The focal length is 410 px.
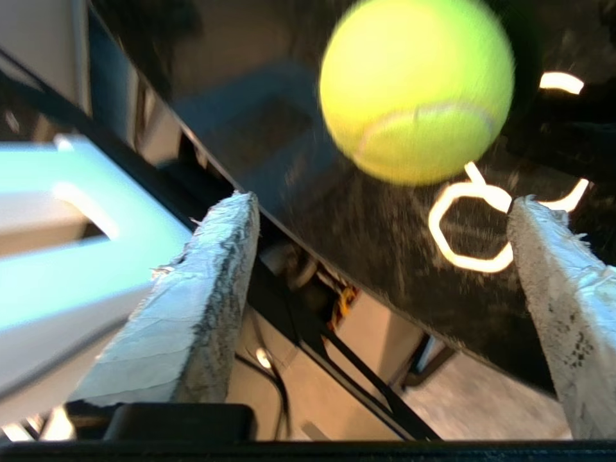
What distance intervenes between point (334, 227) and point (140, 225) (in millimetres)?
193

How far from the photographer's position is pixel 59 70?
2.700ft

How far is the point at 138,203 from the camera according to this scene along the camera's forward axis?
1.268 ft

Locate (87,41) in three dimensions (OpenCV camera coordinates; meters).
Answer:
(-0.445, -0.385, 0.888)

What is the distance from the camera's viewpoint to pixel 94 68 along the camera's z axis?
0.957 metres

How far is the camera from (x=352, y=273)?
24.5 centimetres

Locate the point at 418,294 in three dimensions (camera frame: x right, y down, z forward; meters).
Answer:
(0.061, 0.035, 0.224)

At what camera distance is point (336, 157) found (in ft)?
0.739

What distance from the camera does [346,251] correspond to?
0.244m

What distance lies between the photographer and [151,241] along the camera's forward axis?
1.136 feet

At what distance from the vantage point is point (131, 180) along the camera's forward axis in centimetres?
41.4

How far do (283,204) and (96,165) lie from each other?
24.5cm

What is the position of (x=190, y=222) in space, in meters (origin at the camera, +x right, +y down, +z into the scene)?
(-0.105, -0.007, 0.388)

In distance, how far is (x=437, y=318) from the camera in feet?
0.726
